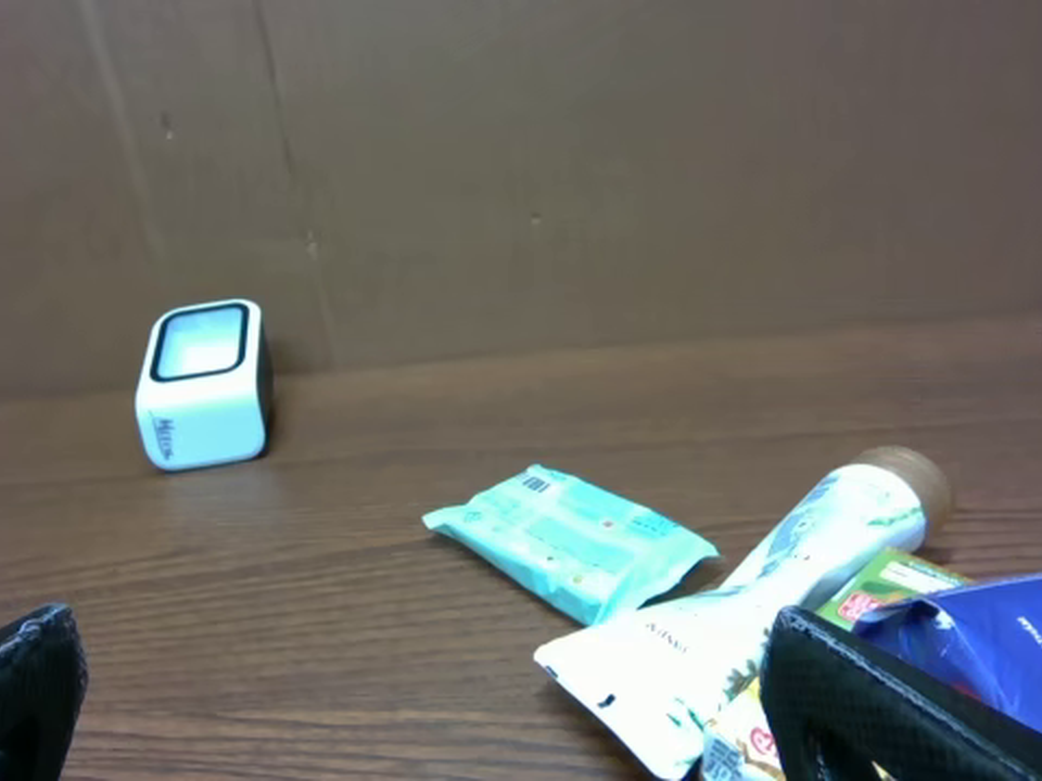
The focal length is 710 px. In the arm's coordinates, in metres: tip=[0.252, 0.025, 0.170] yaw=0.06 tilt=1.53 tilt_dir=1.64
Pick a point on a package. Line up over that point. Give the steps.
Package: at (1012, 638)
Going straight down, the gripper lands: below the image
Gap right in the image ≈ 0.152 m
Gap up in the image ≈ 0.074 m
Image right, in the arm's axes = (cos(yaw), sin(yaw)) = (cos(0.06), sin(0.06)) = (0.998, 0.060)
Image up, in the arm's axes = (-sin(yaw), cos(yaw)) = (-0.060, 0.998)
Move = gap right * image right + gap up * image up = 0.152 * (0.998, 0.060) + 0.074 * (-0.060, 0.998) = (0.147, 0.083) m
Goal = tip + move = (0.252, 0.025) + (0.147, 0.083) = (0.399, 0.108) m
Distance to move = sqrt(0.147^2 + 0.083^2) = 0.169 m
Lined up to begin with (within 0.02 m)? 0.169 >= 0.02, so no
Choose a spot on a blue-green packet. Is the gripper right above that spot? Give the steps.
Blue-green packet: at (591, 552)
Going straight down, the gripper lands: below the image
Gap right in the image ≈ 0.061 m
Gap up in the image ≈ 0.209 m
Image right, in the arm's axes = (cos(yaw), sin(yaw)) = (cos(0.06), sin(0.06)) = (0.998, 0.060)
Image up, in the arm's axes = (-sin(yaw), cos(yaw)) = (-0.060, 0.998)
Move = gap right * image right + gap up * image up = 0.061 * (0.998, 0.060) + 0.209 * (-0.060, 0.998) = (0.048, 0.212) m
Goal = tip + move = (0.252, 0.025) + (0.048, 0.212) = (0.300, 0.237) m
Distance to move = sqrt(0.048^2 + 0.212^2) = 0.217 m
Lined up (within 0.02 m)? 0.217 >= 0.02, so no
